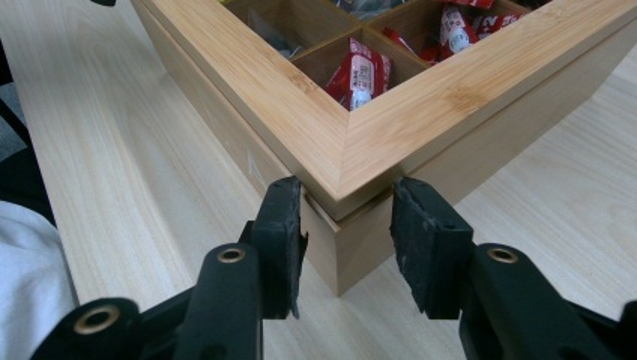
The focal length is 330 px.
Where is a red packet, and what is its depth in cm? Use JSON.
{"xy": [458, 36], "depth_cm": 15.5}
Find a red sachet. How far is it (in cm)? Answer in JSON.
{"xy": [359, 83], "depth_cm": 13.4}
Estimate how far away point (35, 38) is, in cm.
31.3
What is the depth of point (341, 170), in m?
0.084
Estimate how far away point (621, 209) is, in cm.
17.9
